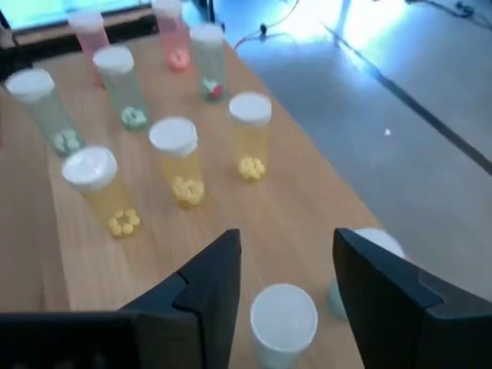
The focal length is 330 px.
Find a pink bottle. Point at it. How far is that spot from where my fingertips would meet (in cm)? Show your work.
Where the fingertips would meet: at (292, 241), depth ~ 10.9 cm
Pink bottle: at (84, 21), depth ~ 27.1 cm
Forward = object depth - fingertip depth = 27.1 - 10.9 = 16.2 cm
Right of the fingertips ~ -15.5 cm
Down from the fingertips ~ -15.3 cm
Total distance = sqrt(forward**2 + right**2 + down**2) = sqrt(16.2**2 + (-15.5)**2 + (-15.3)**2) = 27.1 cm
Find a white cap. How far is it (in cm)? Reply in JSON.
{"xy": [91, 164], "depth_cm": 17.5}
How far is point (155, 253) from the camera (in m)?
0.212
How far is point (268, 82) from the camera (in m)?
2.006
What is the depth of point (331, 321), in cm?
18.7
